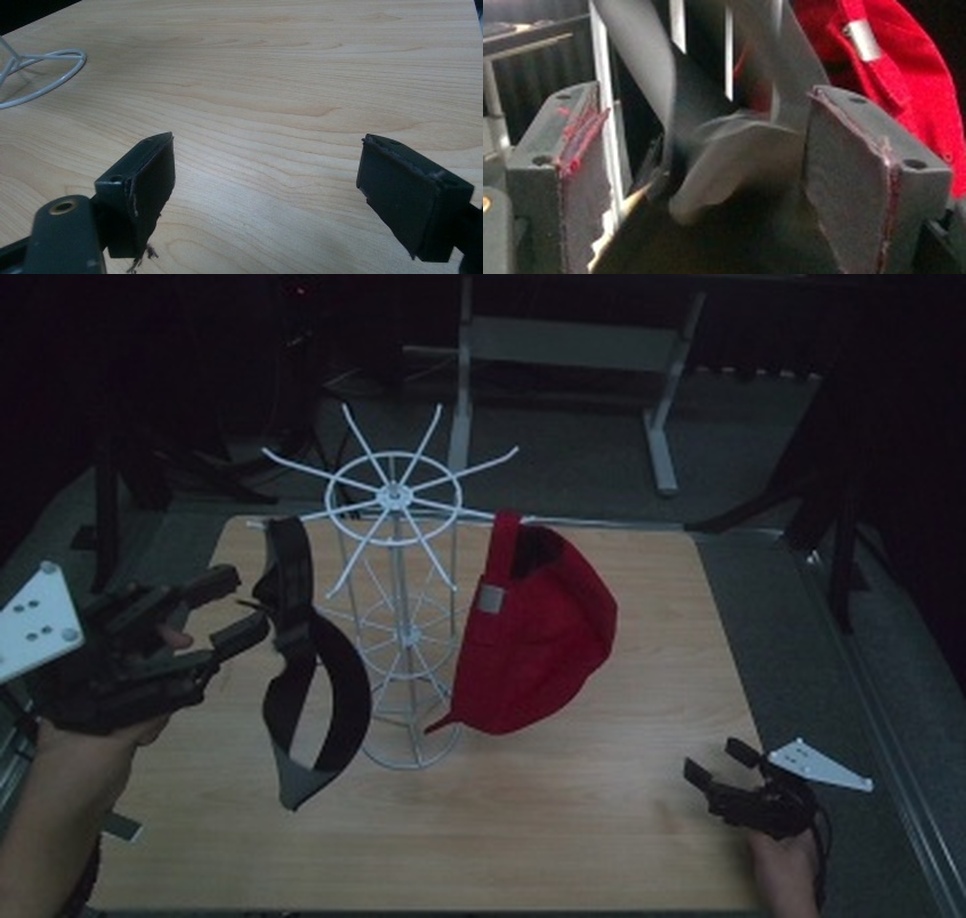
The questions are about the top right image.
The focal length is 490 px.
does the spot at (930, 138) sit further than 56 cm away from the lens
nope
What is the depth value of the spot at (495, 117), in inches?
71.4
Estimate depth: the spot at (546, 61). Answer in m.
2.502
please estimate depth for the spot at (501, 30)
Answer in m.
1.487
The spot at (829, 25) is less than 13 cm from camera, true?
nope
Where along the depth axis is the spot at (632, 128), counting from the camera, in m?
1.819
